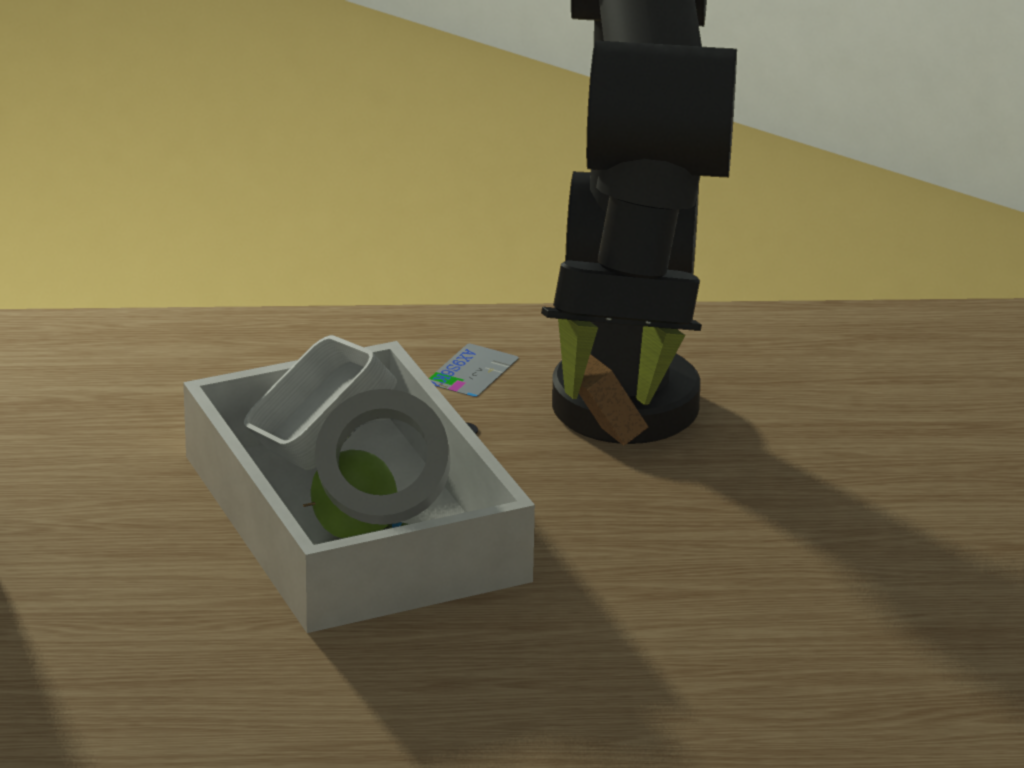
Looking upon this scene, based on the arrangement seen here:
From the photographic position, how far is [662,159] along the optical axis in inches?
99.07

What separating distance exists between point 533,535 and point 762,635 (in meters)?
0.205

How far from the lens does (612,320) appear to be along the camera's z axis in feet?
8.458

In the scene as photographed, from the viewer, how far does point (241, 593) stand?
8.824 feet

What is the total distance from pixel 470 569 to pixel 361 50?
3.164 meters

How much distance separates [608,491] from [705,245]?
230.9 centimetres

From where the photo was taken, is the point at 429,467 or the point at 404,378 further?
the point at 404,378

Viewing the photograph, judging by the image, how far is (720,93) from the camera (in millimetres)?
2495

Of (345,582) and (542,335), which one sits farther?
(542,335)

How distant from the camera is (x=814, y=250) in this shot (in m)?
5.109

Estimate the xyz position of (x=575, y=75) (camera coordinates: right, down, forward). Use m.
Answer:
(0.110, -0.535, 5.672)

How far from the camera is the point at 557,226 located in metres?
5.165

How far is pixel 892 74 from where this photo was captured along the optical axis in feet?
17.345

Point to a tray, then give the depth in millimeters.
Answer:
[314,397], 2849 millimeters

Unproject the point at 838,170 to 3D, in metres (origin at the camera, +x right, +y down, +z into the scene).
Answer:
(0.535, -0.350, 5.361)

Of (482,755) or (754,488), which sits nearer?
(482,755)

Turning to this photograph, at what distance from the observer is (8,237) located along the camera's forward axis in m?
5.097

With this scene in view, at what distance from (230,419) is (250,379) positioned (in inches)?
1.62
